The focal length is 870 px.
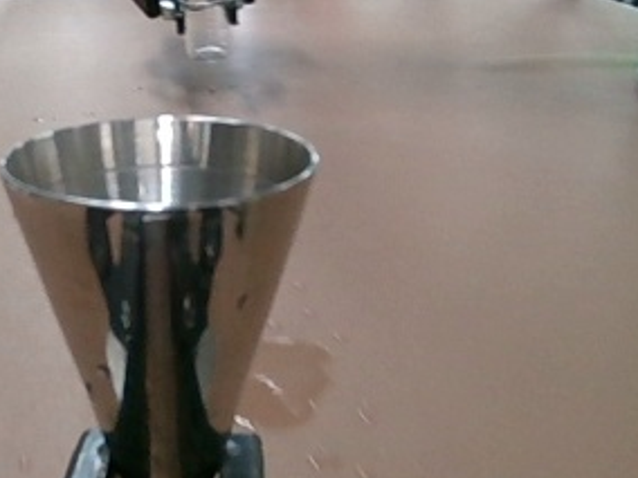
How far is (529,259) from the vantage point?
562mm

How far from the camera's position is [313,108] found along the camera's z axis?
846 mm

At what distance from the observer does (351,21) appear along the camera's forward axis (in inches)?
48.63

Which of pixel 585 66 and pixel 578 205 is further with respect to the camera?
pixel 585 66

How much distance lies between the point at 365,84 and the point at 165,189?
0.805 metres

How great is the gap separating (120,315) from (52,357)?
342mm

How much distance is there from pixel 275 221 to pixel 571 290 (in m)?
0.440

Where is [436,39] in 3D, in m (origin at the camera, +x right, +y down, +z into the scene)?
(0.151, -0.260, 1.137)

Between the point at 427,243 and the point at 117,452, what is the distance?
0.455 meters

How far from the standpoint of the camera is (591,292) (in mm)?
525

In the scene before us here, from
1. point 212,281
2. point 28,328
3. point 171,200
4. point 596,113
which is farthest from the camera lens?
point 596,113

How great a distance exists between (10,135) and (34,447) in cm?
43.6

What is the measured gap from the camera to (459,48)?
109.8 centimetres

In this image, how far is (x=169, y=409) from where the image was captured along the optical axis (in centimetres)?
12.3

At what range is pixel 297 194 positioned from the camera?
11.7 centimetres

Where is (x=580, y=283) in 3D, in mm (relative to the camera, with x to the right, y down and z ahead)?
(152, 25, 533)

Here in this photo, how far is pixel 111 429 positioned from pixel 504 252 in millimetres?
466

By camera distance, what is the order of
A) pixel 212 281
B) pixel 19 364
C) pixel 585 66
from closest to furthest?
pixel 212 281
pixel 19 364
pixel 585 66

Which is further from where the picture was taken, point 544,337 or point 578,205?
point 578,205

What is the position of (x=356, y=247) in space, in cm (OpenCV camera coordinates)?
(2.2, 0.5, 56.4)

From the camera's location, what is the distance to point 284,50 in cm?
106.5

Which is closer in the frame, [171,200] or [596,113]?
[171,200]

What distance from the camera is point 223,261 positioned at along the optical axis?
111mm
